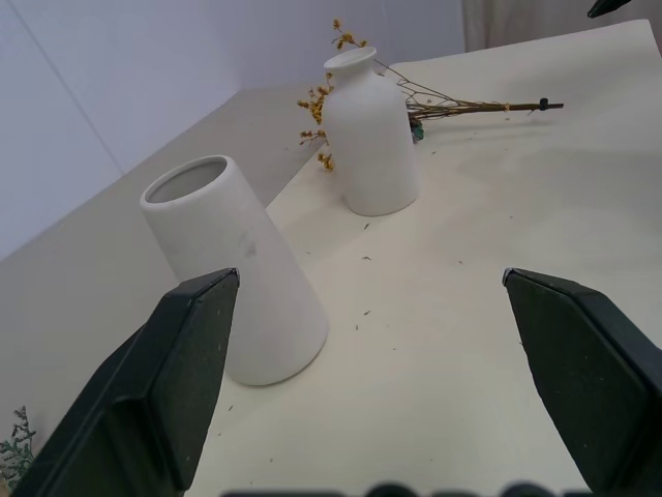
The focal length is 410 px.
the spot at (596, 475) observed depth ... 7.0 cm.
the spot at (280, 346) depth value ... 25.8 cm.
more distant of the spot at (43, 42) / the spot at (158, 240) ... The spot at (43, 42).
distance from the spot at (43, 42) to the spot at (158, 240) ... 60.4 cm.
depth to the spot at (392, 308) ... 29.6 cm.
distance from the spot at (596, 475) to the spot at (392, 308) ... 22.6 cm.
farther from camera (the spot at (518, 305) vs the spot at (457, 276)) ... The spot at (457, 276).
